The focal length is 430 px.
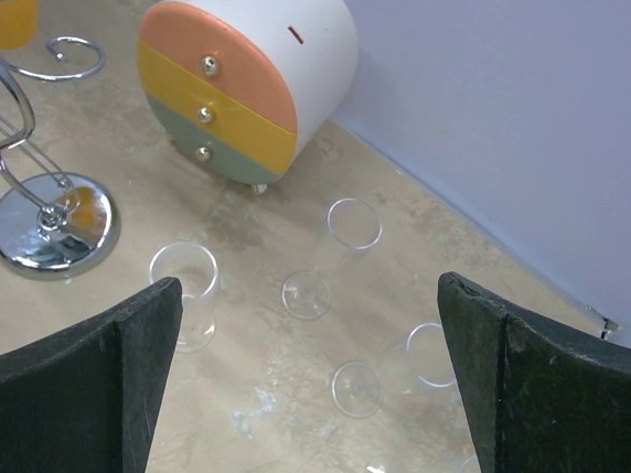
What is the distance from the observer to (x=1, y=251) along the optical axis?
503 millimetres

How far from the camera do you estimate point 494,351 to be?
4.05 inches

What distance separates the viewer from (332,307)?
0.593 metres

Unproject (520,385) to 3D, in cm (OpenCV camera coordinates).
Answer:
(4.3, 3.1, 9.1)

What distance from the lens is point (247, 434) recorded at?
497mm

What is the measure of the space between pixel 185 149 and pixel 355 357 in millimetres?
371

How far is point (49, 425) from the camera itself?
0.074m

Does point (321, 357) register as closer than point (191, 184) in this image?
Yes

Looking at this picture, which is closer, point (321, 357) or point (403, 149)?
point (321, 357)

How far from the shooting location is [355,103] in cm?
72.2

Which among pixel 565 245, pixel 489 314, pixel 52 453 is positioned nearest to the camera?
pixel 52 453

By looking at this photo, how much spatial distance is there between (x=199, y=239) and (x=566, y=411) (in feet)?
1.817

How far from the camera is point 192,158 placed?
0.644 meters

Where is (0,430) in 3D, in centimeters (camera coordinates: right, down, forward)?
(-4.6, 2.8, 6.2)

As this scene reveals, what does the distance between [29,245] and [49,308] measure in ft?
0.262

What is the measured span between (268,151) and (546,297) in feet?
1.633

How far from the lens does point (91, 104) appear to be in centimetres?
64.5

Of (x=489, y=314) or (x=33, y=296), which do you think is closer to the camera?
(x=489, y=314)

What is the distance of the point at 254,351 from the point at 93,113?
429 mm

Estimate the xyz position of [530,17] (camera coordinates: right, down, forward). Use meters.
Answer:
(0.248, -0.253, 0.494)

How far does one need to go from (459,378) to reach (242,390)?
17.02 inches

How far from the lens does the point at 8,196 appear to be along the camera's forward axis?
1.731ft

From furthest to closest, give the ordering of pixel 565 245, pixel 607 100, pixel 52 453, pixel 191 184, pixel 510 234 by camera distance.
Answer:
pixel 510 234 > pixel 565 245 > pixel 191 184 > pixel 607 100 > pixel 52 453
